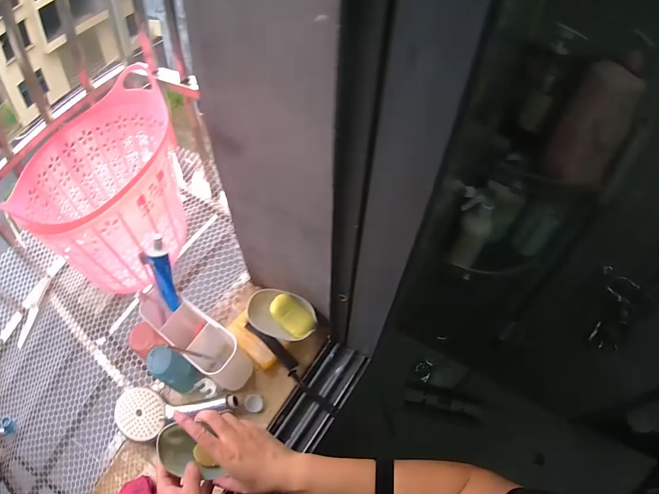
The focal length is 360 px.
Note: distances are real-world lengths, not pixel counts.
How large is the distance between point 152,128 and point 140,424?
579mm

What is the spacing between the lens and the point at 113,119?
0.653 meters

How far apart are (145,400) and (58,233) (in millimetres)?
320

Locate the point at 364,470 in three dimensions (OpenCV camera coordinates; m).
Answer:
(0.036, 0.257, 0.350)

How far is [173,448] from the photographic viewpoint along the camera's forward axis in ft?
1.248

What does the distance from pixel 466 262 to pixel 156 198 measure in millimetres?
640

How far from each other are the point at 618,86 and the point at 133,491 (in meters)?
1.040

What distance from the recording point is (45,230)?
1.506ft

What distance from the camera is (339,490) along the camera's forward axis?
0.337 meters

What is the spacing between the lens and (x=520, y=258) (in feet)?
2.508

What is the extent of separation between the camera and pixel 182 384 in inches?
21.99

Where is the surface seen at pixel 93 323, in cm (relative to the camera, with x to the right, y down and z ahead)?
(-51.0, 15.6, 62.9)

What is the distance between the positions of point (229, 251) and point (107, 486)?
550 mm

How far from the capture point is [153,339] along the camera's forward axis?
53.4cm

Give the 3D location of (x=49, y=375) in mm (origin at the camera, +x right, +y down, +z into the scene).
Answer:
(-619, 265, 558)

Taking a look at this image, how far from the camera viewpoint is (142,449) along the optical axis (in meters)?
0.488

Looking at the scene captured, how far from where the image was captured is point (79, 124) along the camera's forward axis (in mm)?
618
